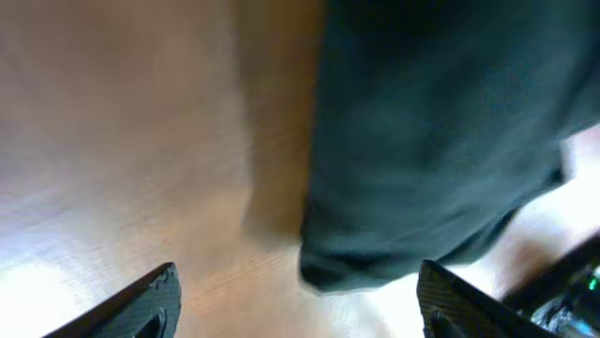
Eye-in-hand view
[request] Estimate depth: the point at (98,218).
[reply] ~13.1 cm.
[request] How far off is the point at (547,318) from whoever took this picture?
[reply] ~39.1 cm.
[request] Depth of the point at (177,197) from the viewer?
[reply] ~14.2 cm.
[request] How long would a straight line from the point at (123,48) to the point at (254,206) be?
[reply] ~9.2 cm.
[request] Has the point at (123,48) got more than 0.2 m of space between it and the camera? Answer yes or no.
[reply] No.
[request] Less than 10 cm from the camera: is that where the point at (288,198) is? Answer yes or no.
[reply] No.
